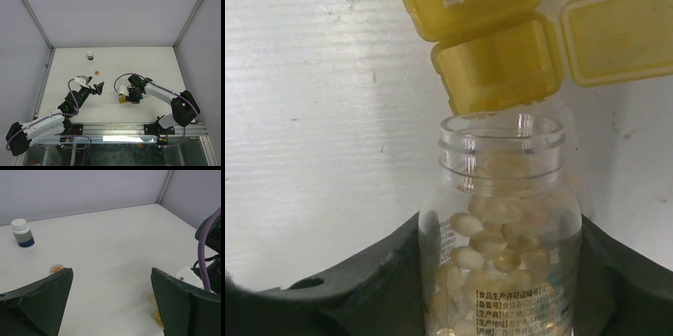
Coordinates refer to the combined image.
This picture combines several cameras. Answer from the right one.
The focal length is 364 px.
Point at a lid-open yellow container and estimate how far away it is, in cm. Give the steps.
Position in the image: (495, 64)
Edge pixels: (445, 86), (557, 50)
Size in the image = √((557 - 445)² + (86 - 50)²) = 118 px
Real size ≈ 4.0 cm
Distance = focal length · real size / size in the image = 364 · 4.0 / 118 = 12.3 cm
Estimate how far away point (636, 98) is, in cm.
14.9
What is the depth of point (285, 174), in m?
0.166
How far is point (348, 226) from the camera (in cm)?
18.2
